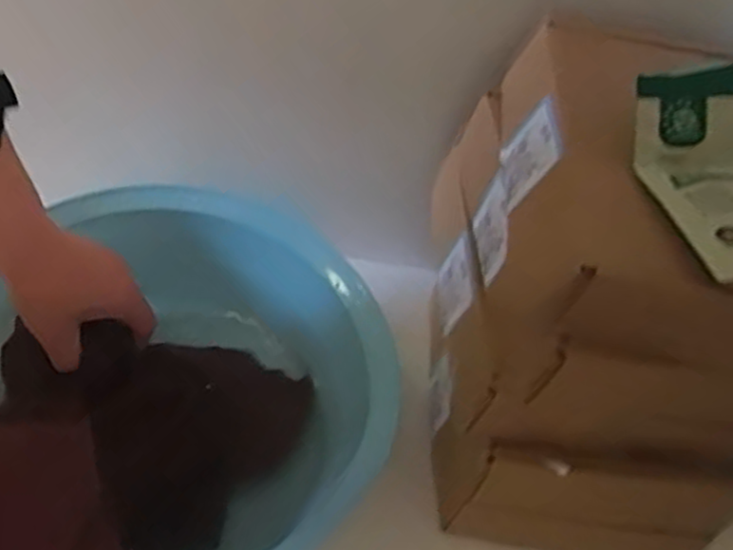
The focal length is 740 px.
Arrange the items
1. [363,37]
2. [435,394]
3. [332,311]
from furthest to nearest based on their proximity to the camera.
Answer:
[363,37] → [435,394] → [332,311]

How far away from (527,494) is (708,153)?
0.222 metres

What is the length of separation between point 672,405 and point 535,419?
0.066 metres

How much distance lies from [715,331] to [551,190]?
0.311 ft

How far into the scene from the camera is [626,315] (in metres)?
0.362

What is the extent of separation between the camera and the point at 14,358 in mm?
463

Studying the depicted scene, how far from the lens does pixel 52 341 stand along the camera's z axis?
434mm

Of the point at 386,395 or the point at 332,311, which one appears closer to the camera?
the point at 386,395

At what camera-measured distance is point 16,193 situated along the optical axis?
37.1cm

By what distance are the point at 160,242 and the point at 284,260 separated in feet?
0.364

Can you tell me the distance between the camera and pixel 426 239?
69.4 centimetres

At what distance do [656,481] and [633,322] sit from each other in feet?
0.503

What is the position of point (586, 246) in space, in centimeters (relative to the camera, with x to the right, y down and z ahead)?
(9.6, -1.4, 35.4)

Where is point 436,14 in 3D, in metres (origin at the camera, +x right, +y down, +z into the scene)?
(0.057, -0.223, 0.634)

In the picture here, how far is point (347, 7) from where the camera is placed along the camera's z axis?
0.684 m

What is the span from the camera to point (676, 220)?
374 millimetres

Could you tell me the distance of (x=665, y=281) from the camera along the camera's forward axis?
0.351 m

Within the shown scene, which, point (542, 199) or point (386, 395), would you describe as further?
point (386, 395)

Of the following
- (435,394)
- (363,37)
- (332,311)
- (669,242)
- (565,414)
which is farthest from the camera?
(363,37)

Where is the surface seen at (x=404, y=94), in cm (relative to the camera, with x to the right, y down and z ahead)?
(3.3, -17.0, 69.7)

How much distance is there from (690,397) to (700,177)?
110mm

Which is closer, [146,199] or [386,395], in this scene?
[386,395]

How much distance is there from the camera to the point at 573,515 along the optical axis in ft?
1.629
